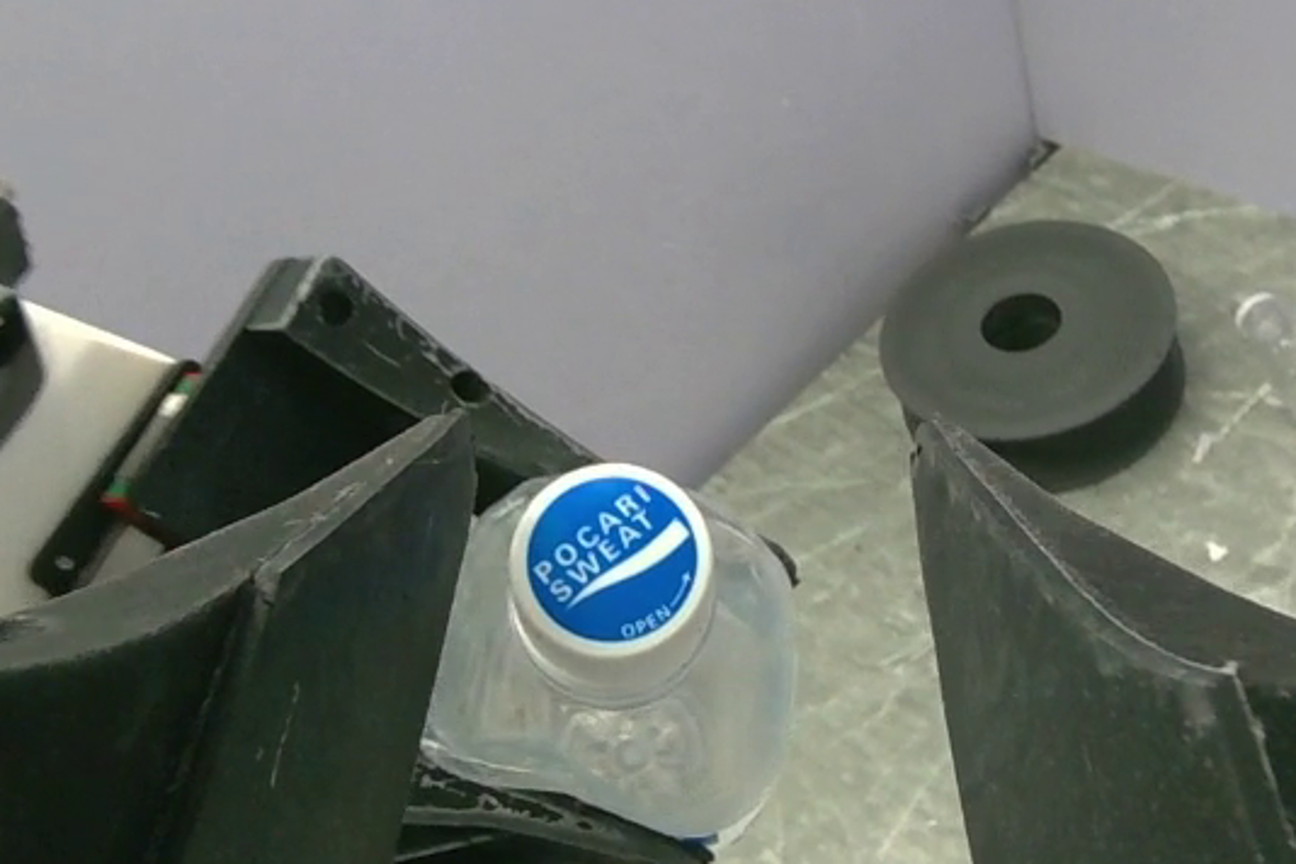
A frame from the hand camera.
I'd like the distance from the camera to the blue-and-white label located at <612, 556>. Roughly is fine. ~15 cm.
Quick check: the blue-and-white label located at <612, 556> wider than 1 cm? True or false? True.
